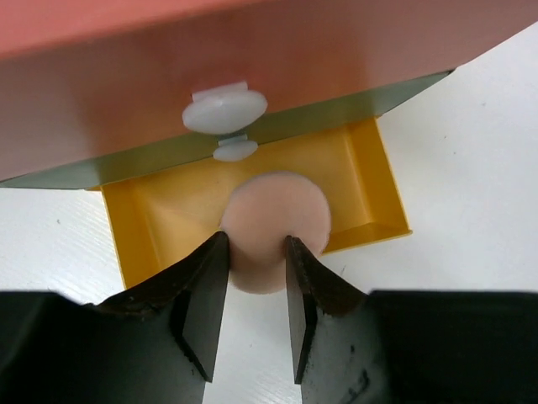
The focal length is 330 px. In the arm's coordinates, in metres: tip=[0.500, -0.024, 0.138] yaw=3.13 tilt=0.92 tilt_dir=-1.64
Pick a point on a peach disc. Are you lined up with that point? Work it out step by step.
Peach disc: pixel (273, 220)
Spot straight below the gripper: (255, 241)
Offset right in the picture ≈ 0.008 m
Offset up in the picture ≈ 0.010 m
Picture right, in the arm's axes = (cos(yaw), sin(yaw)) = (cos(3.13), sin(3.13)) = (-1.000, 0.012)
Picture up, in the arm's axes = (-sin(yaw), cos(yaw)) = (-0.012, -1.000)
Move = offset right * picture right + offset up * picture up = 0.008 * (-1.000, 0.012) + 0.010 * (-0.012, -1.000) = (-0.008, -0.010) m
Target = tip + move = (0.500, -0.024) + (-0.008, -0.010) = (0.492, -0.034) m
Length of the move = sqrt((-0.008)^2 + (-0.010)^2) = 0.013 m
Lined up (within 0.02 m)? 0.013 < 0.02, so yes
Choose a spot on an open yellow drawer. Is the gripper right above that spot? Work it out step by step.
Open yellow drawer: pixel (371, 177)
Spot straight below the gripper: (255, 241)
Offset right in the picture ≈ 0.091 m
Offset up in the picture ≈ 0.042 m
Picture right, in the arm's axes = (cos(yaw), sin(yaw)) = (cos(3.13), sin(3.13)) = (-1.000, 0.012)
Picture up, in the arm's axes = (-sin(yaw), cos(yaw)) = (-0.012, -1.000)
Move = offset right * picture right + offset up * picture up = 0.091 * (-1.000, 0.012) + 0.042 * (-0.012, -1.000) = (-0.092, -0.041) m
Target = tip + move = (0.500, -0.024) + (-0.092, -0.041) = (0.408, -0.065) m
Length of the move = sqrt((-0.092)^2 + (-0.041)^2) = 0.101 m
Lined up (within 0.02 m)? 0.101 >= 0.02, so no
